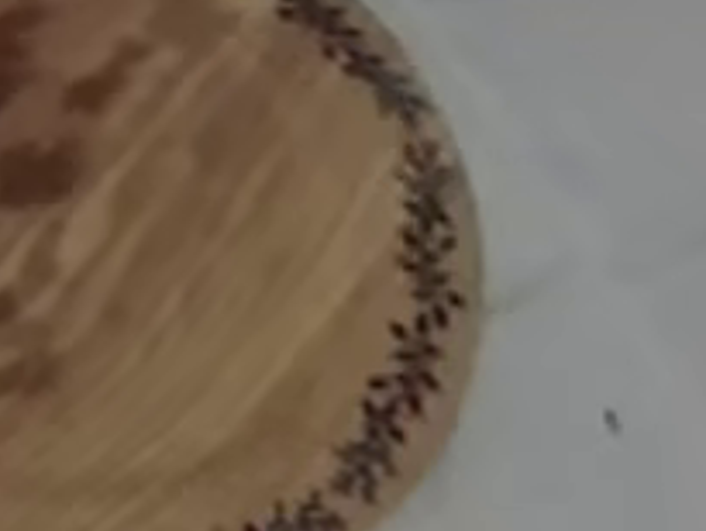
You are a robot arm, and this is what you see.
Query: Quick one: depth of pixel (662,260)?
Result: Approximately 54.0 centimetres
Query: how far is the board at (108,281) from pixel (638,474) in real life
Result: Approximately 20.9 centimetres
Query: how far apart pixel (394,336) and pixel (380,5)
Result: Approximately 15.2 centimetres
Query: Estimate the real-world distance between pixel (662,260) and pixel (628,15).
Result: Approximately 12.3 centimetres
